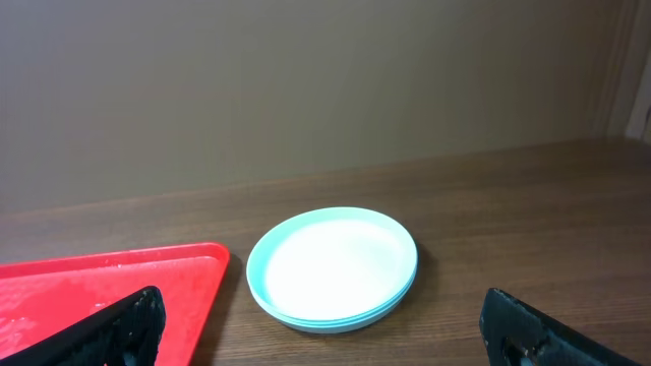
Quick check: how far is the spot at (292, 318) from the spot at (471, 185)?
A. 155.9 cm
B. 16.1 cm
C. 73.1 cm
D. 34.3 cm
D. 34.3 cm
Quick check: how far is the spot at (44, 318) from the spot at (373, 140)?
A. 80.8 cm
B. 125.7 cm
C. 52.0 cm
C. 52.0 cm
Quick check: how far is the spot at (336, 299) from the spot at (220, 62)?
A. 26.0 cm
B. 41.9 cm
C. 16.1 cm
B. 41.9 cm
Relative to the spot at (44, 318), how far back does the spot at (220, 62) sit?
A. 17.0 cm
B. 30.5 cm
A. 17.0 cm
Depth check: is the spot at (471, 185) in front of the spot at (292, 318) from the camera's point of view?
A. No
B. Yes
A. No
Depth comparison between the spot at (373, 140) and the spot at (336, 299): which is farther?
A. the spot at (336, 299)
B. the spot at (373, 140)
B. the spot at (373, 140)
